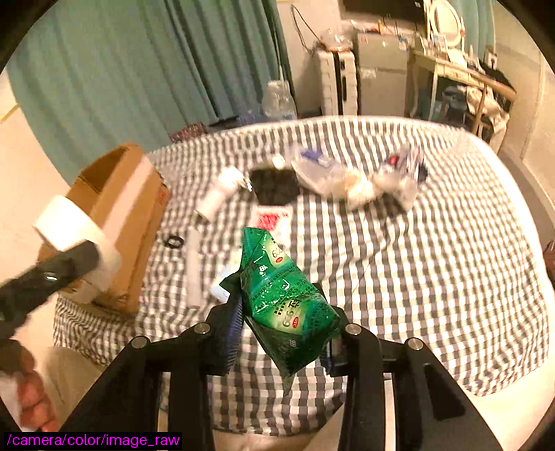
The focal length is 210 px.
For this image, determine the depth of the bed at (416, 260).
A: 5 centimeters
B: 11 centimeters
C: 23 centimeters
C

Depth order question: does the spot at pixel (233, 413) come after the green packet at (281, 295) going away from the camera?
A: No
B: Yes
B

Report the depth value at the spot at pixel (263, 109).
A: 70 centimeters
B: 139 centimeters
B

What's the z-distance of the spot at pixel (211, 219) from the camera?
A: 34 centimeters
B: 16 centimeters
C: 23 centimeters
A

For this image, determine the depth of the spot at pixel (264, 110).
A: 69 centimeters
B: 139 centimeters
B

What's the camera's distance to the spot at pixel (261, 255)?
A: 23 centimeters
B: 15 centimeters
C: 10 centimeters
C

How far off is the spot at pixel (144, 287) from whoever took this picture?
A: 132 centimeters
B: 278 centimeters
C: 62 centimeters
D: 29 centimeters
D

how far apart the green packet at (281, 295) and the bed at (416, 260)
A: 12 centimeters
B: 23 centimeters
B

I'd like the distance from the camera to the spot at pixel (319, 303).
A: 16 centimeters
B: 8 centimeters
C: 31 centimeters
B

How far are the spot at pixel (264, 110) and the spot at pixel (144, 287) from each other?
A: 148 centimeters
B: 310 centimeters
A

